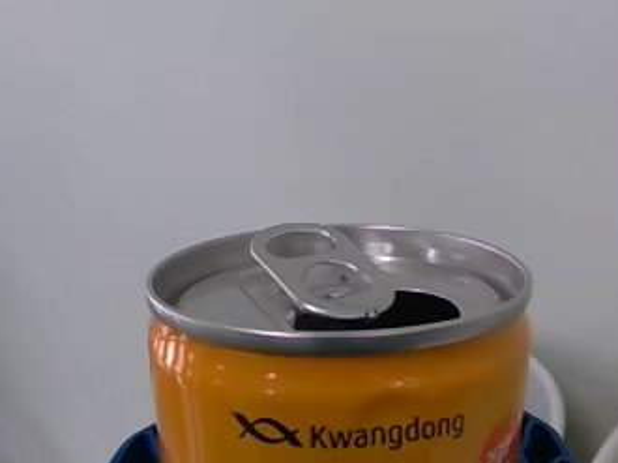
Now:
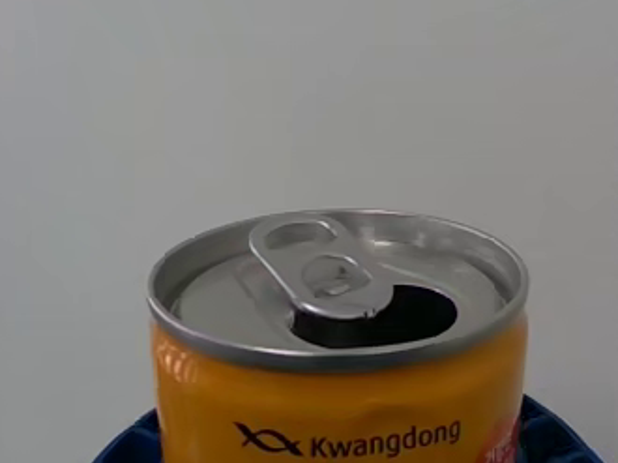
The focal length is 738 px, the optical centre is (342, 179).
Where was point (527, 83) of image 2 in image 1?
[406, 40]
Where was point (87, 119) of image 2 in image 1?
[144, 91]
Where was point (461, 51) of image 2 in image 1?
[372, 27]
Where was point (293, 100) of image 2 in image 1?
[281, 63]
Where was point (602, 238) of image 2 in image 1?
[451, 117]
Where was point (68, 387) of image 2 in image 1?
[136, 283]
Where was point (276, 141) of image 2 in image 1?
[273, 89]
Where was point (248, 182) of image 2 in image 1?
[257, 117]
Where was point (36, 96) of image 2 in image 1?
[105, 81]
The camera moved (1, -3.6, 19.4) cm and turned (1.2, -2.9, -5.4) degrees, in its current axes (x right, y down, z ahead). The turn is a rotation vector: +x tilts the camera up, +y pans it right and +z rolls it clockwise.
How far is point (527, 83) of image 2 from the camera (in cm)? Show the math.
In image 1: (406, 40)
Lens distortion: small
Without the rotation = (406, 40) rotated by (-1.2, 2.9, 5.4) degrees = (456, 64)
Parallax in x = 456 - 527 = -71 px
Pixels from centre = 456 - 342 = 114 px
Depth = (focal length × move right - pixels from centre × move ahead) / parallax = (738 × 1 - 114 × 19.4) / (-71) = (738 - 2211.6) / (-71) = -1473.6 / (-71) = 20.8 cm
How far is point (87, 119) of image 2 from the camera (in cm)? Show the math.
In image 1: (144, 91)
Lens distortion: small
Without the rotation = (144, 91) rotated by (-1.2, 2.9, 5.4) degrees = (192, 91)
Parallax in x = 192 - 87 = 105 px
Pixels from centre = 192 - 342 = -150 px
Depth = (focal length × move right - pixels from centre × move ahead) / parallax = (738 × 1 - (-150) × 19.4) / 105 = (738 - (-2910)) / 105 = 3648 / 105 = 34.7 cm
